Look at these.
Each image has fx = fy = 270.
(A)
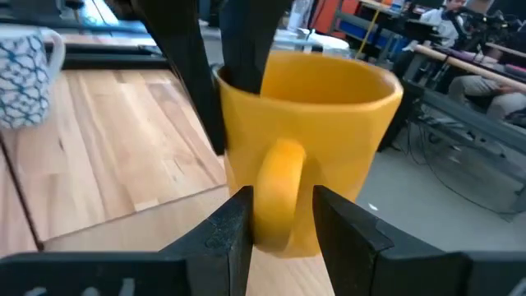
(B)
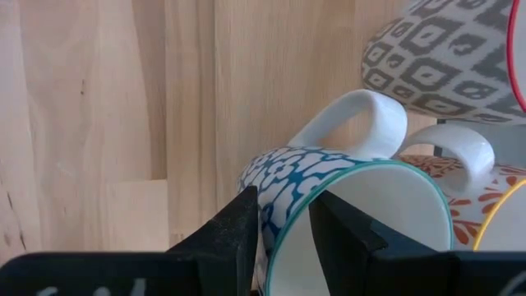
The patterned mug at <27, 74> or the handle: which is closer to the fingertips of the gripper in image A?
The handle
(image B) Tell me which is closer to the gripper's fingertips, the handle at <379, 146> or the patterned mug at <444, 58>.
The handle
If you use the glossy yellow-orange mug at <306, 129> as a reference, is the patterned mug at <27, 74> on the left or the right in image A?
Left
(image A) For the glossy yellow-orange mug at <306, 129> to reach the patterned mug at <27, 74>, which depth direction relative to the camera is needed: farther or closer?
Farther
